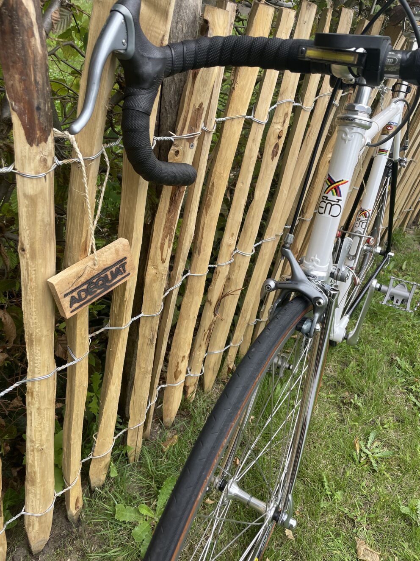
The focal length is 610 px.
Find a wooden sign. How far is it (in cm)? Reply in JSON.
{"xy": [92, 277], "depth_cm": 65.7}
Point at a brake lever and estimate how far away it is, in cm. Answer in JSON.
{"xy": [102, 50], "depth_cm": 53.7}
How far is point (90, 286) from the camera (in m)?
0.660
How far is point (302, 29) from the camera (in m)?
0.907
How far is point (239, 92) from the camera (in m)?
0.840
